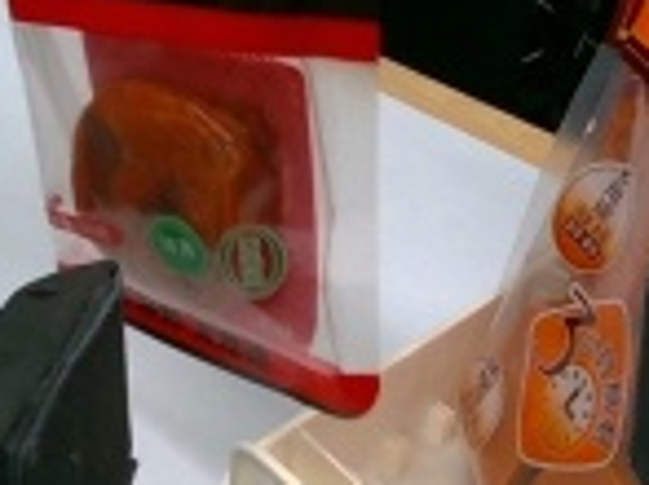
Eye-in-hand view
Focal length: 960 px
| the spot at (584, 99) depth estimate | 12.7 inches |
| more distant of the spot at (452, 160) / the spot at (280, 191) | The spot at (452, 160) |
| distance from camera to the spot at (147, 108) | 8.6 inches |
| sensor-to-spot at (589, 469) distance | 10.6 inches |
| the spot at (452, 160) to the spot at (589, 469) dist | 12.0 inches |
